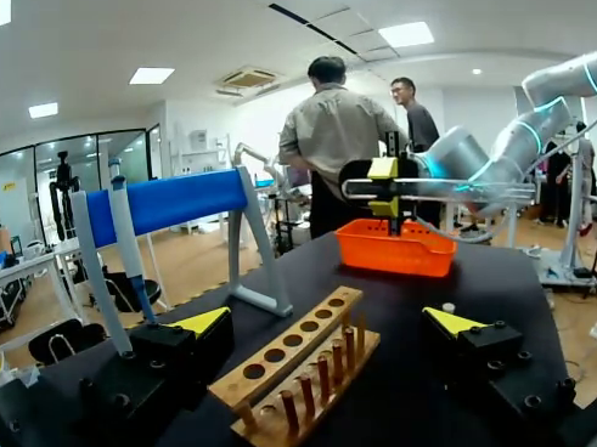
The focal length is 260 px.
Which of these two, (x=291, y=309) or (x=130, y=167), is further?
(x=130, y=167)

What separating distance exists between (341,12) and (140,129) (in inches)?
191.74

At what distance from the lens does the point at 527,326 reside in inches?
10.91

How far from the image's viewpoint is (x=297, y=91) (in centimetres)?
468.0

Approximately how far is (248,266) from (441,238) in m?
2.337

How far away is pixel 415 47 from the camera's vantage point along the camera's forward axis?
8.973 feet

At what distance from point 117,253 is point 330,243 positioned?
13.705 ft

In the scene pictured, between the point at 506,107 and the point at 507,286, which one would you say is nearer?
the point at 507,286

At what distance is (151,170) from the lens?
5209mm

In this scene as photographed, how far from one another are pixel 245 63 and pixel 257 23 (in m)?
1.148

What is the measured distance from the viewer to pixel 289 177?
2465 millimetres

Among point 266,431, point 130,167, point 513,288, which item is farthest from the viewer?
point 130,167

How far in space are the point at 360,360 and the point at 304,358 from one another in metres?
0.079

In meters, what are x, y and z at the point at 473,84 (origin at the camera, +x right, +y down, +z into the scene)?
(3.289, -2.696, 3.576)

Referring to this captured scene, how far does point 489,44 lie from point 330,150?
3.284 m

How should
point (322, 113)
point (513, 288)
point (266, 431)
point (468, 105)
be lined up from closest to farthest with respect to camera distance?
point (266, 431)
point (513, 288)
point (322, 113)
point (468, 105)

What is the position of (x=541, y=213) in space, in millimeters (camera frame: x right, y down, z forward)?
(4117, -150, 2945)

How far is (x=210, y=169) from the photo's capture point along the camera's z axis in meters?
4.825

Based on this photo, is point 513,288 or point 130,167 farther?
point 130,167

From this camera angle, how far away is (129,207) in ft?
0.929

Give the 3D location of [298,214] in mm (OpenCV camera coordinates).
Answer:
(0, -114, 3266)

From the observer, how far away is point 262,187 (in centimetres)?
344.8

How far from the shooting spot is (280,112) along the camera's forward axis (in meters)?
5.187
